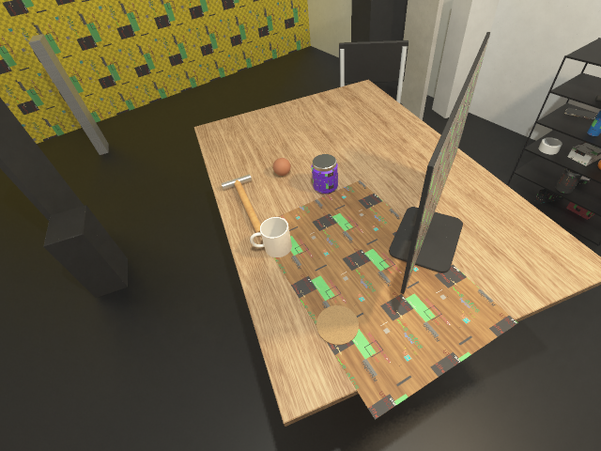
Input: Looking at this photo, what's the depth of the mug at (x=275, y=243)? In mm, please.
Output: 965 mm
Input: Estimate the camera's range to the hammer at (x=244, y=198). In mm, please.
Output: 1171 mm
Input: How far apart, point to point, are the mug at (x=275, y=243) and the monitor at (x=441, y=224)? In mm, please.
Output: 506 mm
Input: What's the spatial distance between the jar at (x=325, y=173) and the hammer at (x=244, y=198)? In mm, please.
Output: 292 mm
Input: I need to know: is pixel (x=314, y=182) over 2000 mm from the camera?
Output: nope
Input: Estimate the camera's range to the monitor at (x=441, y=224). In mm, please.
Output: 1025 mm
Input: Find which of the jar at (x=325, y=173) and pixel (x=446, y=129) lies farther from the camera.
Output: the jar at (x=325, y=173)
Input: which is deeper pixel (x=97, y=347) or pixel (x=429, y=234)
Output: pixel (x=97, y=347)
